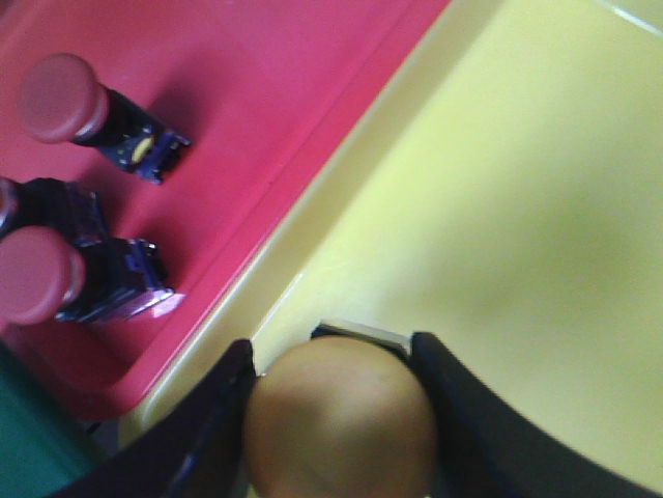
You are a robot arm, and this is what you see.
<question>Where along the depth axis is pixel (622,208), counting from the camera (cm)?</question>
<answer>22.7 centimeters</answer>
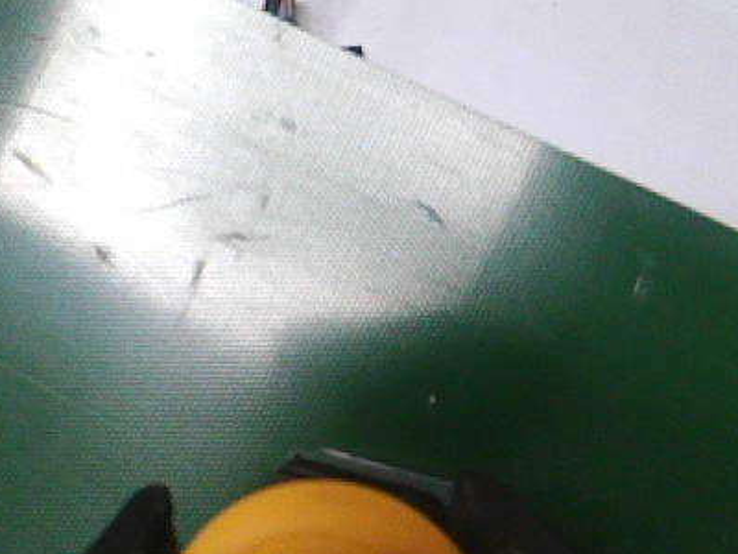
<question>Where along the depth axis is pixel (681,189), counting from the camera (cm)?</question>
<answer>24.8 centimeters</answer>
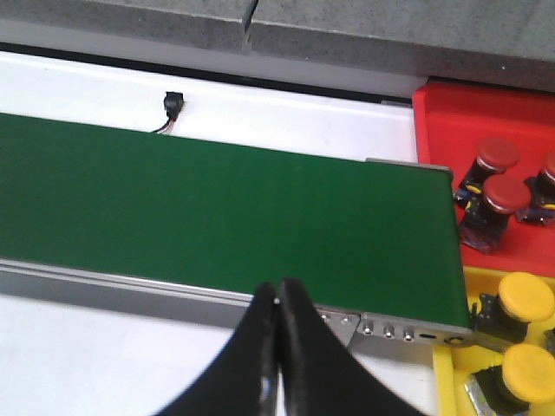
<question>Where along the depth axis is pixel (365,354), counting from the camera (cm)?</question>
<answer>35.3 centimeters</answer>
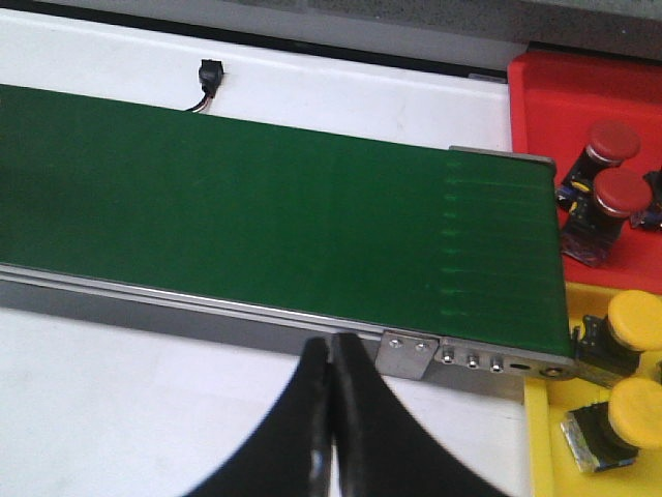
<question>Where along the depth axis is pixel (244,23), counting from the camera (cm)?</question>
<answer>53.3 centimeters</answer>
